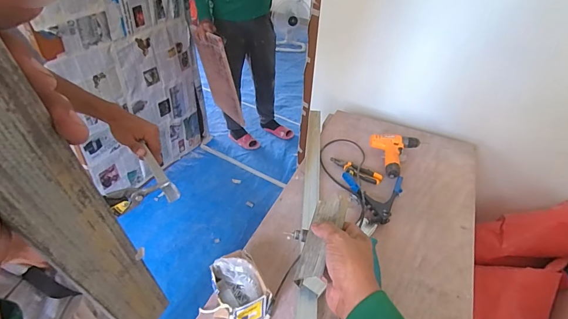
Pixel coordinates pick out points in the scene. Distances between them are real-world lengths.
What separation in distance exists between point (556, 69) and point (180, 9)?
5.640 ft

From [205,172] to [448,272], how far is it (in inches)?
63.58

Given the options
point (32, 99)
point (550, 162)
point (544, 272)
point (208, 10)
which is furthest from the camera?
point (208, 10)

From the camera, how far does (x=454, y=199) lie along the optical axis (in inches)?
45.27

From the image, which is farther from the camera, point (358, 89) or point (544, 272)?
point (358, 89)

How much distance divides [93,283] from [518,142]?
169.0cm

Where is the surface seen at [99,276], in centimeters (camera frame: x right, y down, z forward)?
(-14.9, 9.4, 28.6)

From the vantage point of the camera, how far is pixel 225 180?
2182 millimetres

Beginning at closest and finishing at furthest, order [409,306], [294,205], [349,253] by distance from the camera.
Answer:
1. [349,253]
2. [409,306]
3. [294,205]

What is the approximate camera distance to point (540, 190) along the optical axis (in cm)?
146.0

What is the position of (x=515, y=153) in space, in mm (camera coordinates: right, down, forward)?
(1029, -25, 1503)

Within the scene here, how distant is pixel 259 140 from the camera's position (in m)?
2.493

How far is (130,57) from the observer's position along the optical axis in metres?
1.691

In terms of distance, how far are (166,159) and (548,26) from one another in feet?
6.585

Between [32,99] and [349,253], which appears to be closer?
[32,99]

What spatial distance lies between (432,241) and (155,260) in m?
1.318

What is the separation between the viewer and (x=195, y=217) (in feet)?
6.420

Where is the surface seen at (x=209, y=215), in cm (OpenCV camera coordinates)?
(-41.8, 31.7, 197.6)

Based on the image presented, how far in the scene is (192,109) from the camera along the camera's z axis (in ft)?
7.287

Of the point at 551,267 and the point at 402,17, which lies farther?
the point at 402,17

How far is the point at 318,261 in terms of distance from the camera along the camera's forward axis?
0.467m

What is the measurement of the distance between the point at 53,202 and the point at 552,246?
5.032 ft

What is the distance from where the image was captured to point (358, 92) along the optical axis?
172.2 cm
